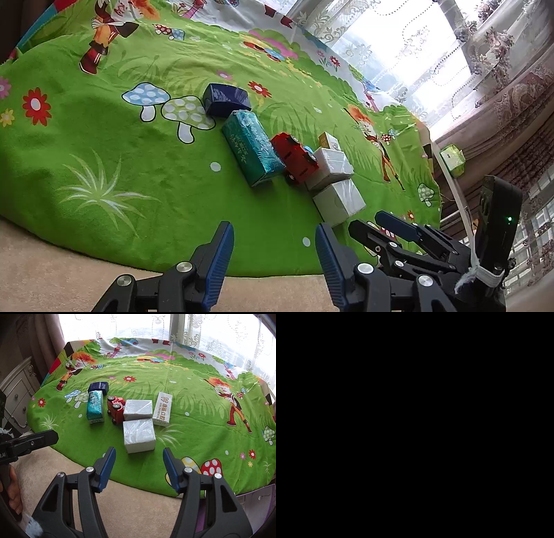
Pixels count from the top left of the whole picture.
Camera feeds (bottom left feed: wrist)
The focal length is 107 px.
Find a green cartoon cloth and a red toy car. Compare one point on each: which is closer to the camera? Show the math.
Green cartoon cloth: at (198, 421), depth ~ 19.8 cm
Red toy car: at (116, 409), depth ~ 17.4 cm
Comparison: 17.4 < 19.8
Closer to the camera: red toy car
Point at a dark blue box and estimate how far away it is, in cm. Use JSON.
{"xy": [98, 387], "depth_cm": 23.2}
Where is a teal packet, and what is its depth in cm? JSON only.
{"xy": [95, 407], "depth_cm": 18.7}
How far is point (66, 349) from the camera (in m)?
0.29
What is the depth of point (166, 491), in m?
0.12
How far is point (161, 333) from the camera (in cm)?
43.4
